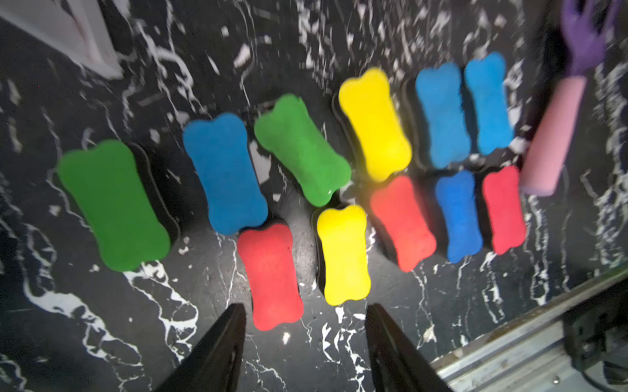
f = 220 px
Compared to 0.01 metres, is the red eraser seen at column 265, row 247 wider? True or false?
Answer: true
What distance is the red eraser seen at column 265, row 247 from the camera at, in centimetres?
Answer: Depth: 15.0 centimetres.
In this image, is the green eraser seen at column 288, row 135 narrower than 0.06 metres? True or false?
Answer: true
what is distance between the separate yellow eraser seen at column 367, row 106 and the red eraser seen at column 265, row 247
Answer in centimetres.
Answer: ~11.6 centimetres
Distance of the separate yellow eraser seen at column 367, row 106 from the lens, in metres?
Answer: About 0.155 metres from the camera.
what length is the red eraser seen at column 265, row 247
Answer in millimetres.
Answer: close to 67 millimetres
